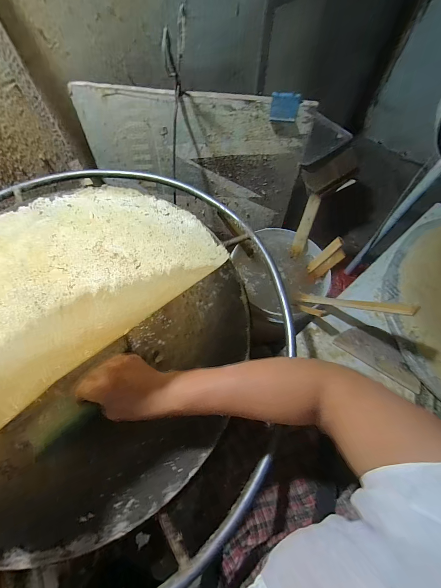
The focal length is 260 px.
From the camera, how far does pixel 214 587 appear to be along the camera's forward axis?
0.451 m

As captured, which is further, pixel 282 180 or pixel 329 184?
pixel 329 184

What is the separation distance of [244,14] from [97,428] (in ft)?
4.021

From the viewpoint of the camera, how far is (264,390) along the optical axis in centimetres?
33.9

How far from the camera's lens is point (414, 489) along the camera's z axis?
0.636ft

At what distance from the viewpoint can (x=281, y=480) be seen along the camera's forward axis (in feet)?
1.569

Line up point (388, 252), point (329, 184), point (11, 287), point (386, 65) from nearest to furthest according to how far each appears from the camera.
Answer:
point (11, 287), point (388, 252), point (329, 184), point (386, 65)

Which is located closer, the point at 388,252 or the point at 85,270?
the point at 85,270

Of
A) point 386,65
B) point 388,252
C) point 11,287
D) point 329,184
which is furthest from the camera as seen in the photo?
point 386,65

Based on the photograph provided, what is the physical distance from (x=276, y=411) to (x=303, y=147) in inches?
27.40

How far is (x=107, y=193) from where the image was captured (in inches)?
23.24

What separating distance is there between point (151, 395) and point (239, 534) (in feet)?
1.293

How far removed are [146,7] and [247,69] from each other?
1.411ft

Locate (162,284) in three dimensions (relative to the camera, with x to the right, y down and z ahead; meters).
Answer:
(-0.070, -0.011, 0.322)

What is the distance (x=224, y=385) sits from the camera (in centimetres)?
34.7

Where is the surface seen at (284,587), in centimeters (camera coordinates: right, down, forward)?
(5.8, 27.0, 24.2)

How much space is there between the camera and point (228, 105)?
651 millimetres

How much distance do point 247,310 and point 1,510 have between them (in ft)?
1.493

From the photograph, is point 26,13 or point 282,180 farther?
point 282,180

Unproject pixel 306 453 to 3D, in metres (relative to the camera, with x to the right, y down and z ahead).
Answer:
(0.153, 0.282, 0.467)

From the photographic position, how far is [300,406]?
32.0 cm

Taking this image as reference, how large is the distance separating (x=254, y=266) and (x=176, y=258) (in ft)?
1.041

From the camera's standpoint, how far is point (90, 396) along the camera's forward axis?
0.325 m
